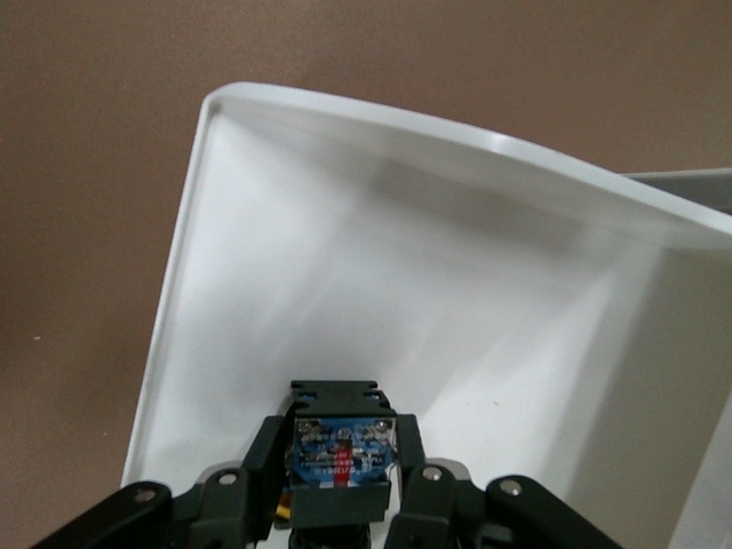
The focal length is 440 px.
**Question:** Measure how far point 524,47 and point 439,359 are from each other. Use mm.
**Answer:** Around 180 millimeters, point to point.

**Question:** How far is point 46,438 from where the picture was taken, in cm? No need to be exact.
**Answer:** 22 centimeters, roughly.

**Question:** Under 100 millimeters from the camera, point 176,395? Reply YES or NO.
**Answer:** NO

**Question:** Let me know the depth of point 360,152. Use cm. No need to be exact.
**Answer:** The depth is 14 centimeters.

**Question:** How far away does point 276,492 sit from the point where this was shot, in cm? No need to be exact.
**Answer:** Depth: 14 centimeters.

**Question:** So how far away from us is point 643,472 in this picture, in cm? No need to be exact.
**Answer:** Close to 16 centimeters.

